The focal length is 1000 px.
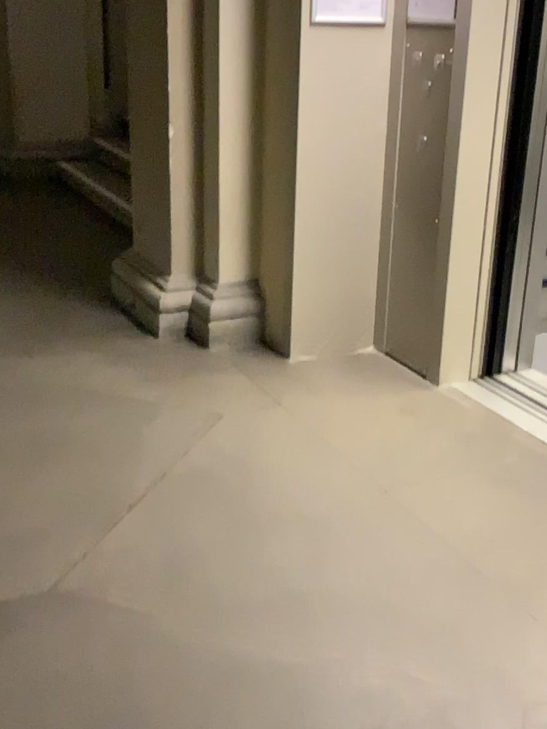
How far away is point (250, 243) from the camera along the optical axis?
13.7ft

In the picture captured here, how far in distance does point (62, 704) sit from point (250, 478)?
114 cm

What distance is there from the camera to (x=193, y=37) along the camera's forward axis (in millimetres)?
4050

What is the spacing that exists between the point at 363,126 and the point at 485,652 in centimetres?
227

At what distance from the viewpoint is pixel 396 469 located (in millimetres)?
3234

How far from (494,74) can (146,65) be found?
5.36 ft

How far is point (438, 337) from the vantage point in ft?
12.8

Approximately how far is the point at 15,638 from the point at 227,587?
53 cm

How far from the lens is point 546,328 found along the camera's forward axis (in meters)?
4.48

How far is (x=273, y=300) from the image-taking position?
4.16 meters

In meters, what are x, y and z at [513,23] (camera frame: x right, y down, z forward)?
(0.85, -1.21, 3.49)

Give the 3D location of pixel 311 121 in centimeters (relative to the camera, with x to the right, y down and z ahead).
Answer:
(15, -95, 391)

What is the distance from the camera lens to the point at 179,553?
8.94ft

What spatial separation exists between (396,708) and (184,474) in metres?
1.23

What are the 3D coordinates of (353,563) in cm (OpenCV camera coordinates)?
(22, 53, 269)

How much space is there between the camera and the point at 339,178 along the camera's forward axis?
4003 mm

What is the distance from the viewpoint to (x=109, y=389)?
12.5 feet
